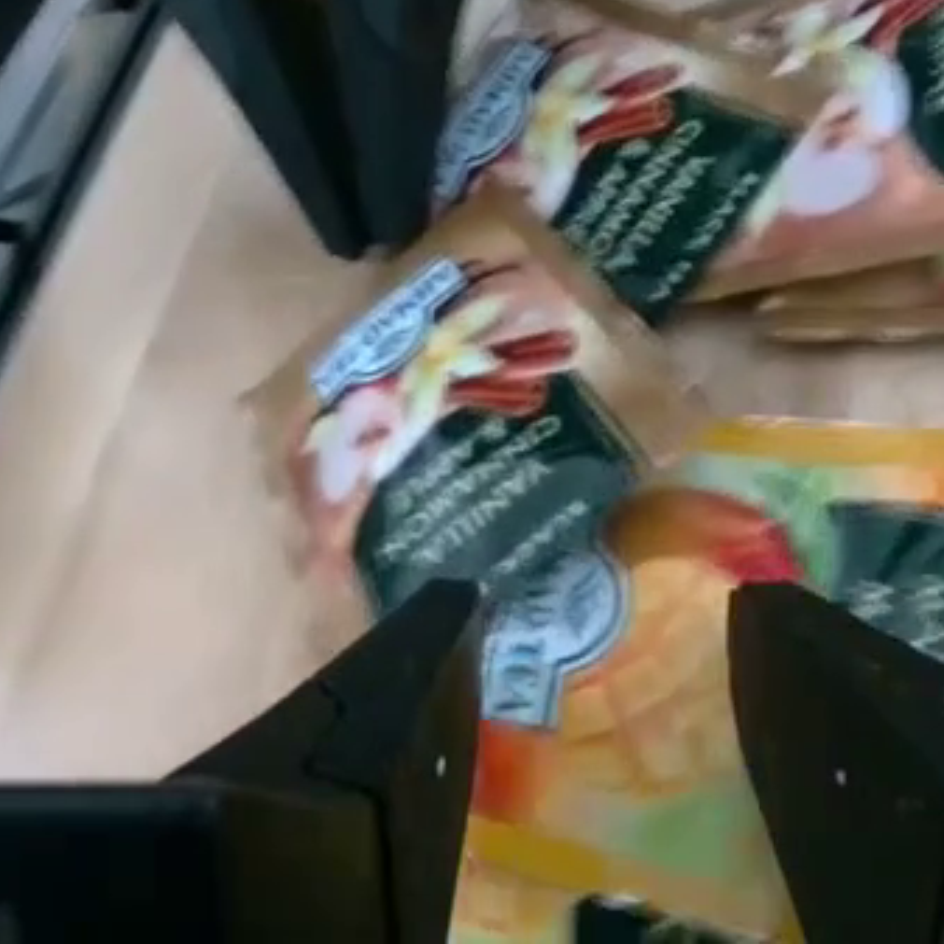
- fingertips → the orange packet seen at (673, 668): 0.5 in
